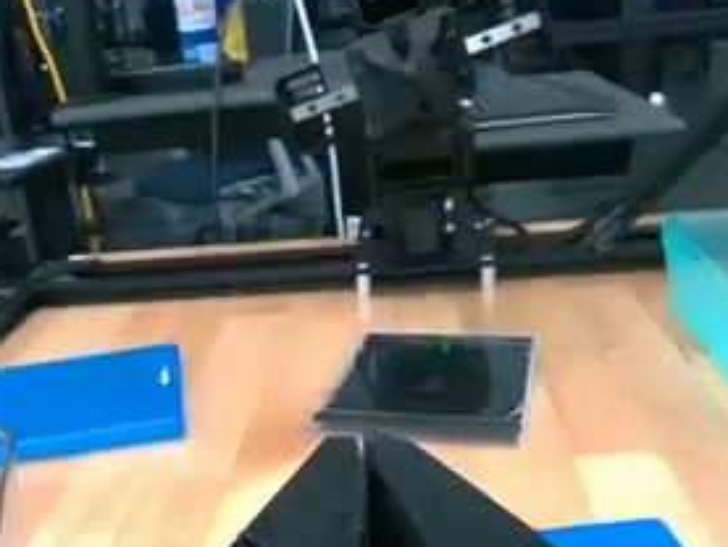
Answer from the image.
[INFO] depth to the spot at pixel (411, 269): 30 inches
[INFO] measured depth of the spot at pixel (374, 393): 21 inches
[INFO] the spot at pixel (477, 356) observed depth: 23 inches
